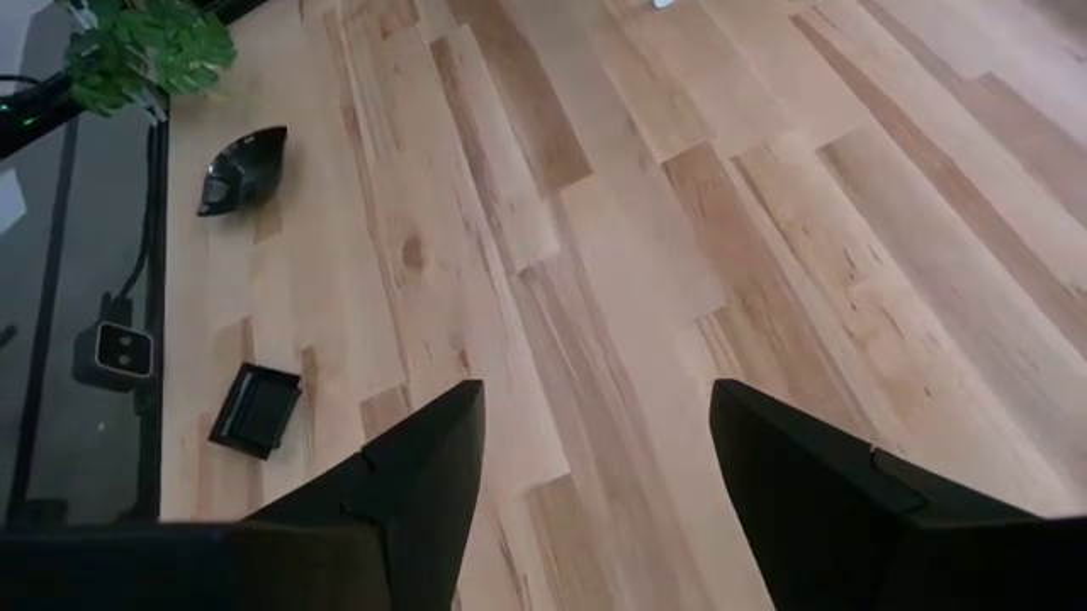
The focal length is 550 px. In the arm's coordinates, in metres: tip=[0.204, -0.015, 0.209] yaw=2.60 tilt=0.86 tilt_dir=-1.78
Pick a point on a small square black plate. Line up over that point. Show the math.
Small square black plate: at (262, 397)
Where the gripper would land: (718, 503)
Offset right in the picture ≈ -0.315 m
Offset up in the picture ≈ 0.079 m
Picture right, in the arm's axes = (cos(yaw), sin(yaw)) = (cos(2.60), sin(2.60)) = (-0.857, 0.516)
Picture up, in the arm's axes = (-sin(yaw), cos(yaw)) = (-0.516, -0.857)
Move = offset right · picture right + offset up · picture up = -0.315 · (-0.857, 0.516) + 0.079 · (-0.516, -0.857) = (0.229, -0.230) m
Goal = tip + move = (0.204, -0.015) + (0.229, -0.230) = (0.433, -0.245) m
Distance to move = √(0.229² + (-0.230)²) = 0.325 m
Lined up already (within 0.02 m)? 0.325 ≥ 0.02, so no
